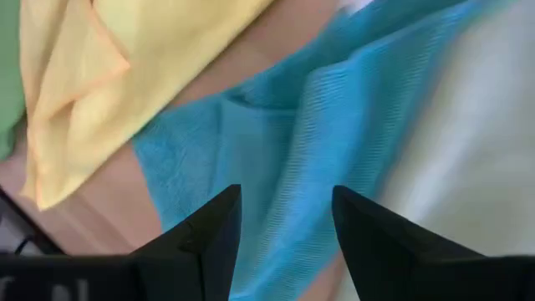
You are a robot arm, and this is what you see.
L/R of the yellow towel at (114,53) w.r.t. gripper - left
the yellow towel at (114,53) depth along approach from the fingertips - 12.6 centimetres
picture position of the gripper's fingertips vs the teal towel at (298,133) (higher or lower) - lower
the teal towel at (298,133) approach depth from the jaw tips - 6.0 centimetres
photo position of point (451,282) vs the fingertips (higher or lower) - lower
